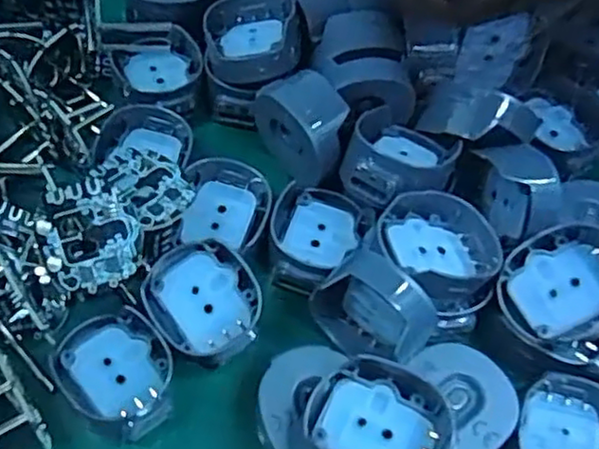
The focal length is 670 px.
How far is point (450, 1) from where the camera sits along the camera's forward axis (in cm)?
19.9

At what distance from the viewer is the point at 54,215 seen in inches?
5.47

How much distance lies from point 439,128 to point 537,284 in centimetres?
5.0

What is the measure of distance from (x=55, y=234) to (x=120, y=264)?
15 mm

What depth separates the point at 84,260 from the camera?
14.1 centimetres

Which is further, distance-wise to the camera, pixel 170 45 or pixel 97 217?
pixel 170 45

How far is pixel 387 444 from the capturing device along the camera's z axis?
13.2 centimetres

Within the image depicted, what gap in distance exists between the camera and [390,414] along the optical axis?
13.5 centimetres

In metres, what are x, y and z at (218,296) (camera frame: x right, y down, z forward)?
(-0.019, 0.017, 0.154)

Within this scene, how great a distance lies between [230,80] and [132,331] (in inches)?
3.05

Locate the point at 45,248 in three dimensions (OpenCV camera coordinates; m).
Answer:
(-0.055, 0.005, 0.138)

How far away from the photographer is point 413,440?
13.4 centimetres

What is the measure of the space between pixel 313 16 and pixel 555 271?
92 millimetres

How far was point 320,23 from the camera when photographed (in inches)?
7.52

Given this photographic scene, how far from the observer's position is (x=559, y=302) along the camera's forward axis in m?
0.16

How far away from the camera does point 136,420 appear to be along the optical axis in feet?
0.46

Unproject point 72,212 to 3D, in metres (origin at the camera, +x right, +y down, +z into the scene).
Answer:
(-0.049, -0.003, 0.140)

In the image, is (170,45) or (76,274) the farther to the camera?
(170,45)

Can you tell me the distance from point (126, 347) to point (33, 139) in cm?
6.6

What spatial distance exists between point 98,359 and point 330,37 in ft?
0.34
